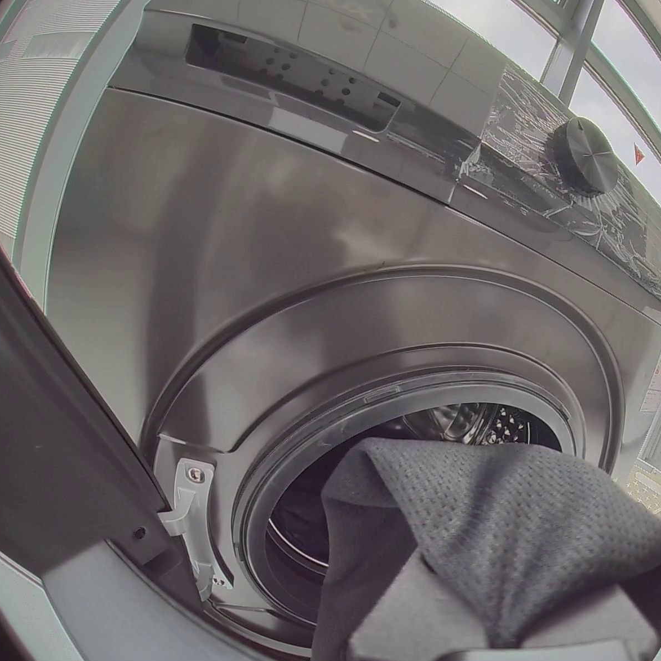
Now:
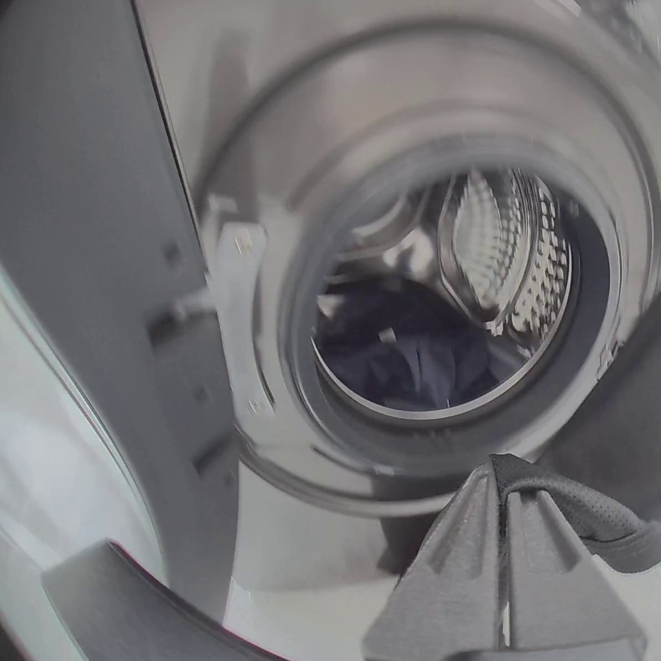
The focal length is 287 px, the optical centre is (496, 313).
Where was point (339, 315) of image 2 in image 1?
hidden
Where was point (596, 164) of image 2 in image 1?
[545, 371]
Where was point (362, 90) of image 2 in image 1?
[293, 348]
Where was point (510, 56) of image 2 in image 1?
[451, 291]
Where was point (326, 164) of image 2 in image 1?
[264, 416]
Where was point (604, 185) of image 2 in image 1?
[553, 388]
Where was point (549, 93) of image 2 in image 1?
[494, 318]
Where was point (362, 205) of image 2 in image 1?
[302, 455]
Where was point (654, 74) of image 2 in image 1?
[611, 267]
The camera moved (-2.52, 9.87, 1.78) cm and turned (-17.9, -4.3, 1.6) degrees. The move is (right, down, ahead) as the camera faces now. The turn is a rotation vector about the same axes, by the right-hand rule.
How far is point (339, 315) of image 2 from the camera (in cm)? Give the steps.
Match in image 1: hidden, so can't triangulate
Estimated depth ~ 45.7 cm
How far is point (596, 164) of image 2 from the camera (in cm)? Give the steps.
Match in image 1: (545, 371)
Lens distortion: too large to triangulate
Estimated depth ~ 21.9 cm
